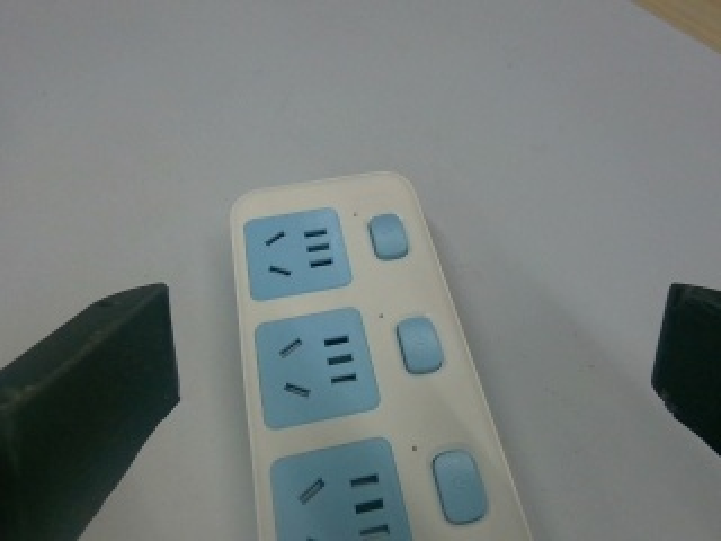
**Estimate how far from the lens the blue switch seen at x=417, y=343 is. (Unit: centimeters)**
15.1 cm

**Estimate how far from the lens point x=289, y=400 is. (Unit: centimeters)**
14.3 cm

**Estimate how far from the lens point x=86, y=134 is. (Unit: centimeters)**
23.9 cm

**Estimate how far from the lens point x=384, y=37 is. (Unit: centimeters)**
28.1 cm

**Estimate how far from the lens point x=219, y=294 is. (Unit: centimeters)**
19.3 cm

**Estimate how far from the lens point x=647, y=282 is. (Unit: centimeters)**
19.6 cm

